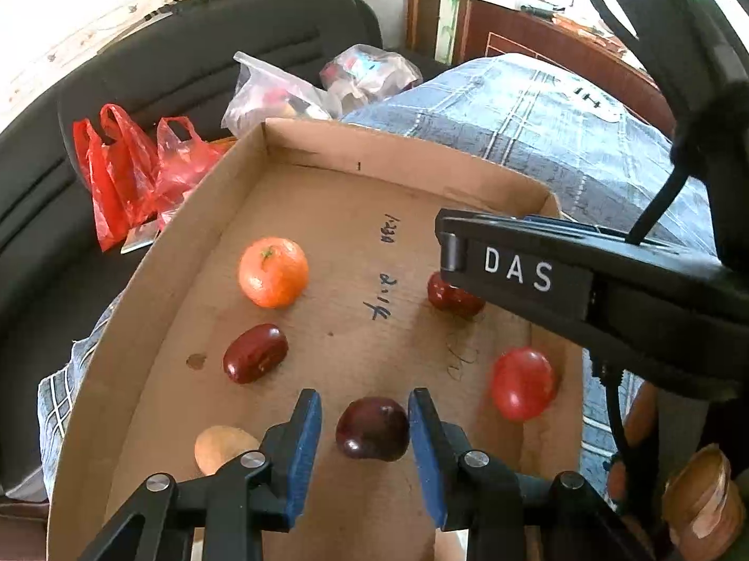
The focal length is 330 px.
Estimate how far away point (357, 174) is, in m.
0.208
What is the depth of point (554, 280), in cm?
5.3
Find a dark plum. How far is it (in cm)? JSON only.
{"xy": [372, 429], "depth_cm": 11.7}
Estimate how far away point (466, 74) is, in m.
0.328
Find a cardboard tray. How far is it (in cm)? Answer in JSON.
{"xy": [168, 305], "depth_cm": 14.7}
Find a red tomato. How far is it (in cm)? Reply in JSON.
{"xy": [522, 384], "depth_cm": 12.7}
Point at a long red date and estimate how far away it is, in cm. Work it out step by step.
Location: (255, 353)
Edge pixels: (241, 334), (268, 373)
Size in the image = √((268 − 241)² + (373 − 334)²) = 47 px
True size ≈ 2.0 cm
Depth = focal length × true size ÷ size in the image = 330 × 2.0 ÷ 47 = 14.0 cm
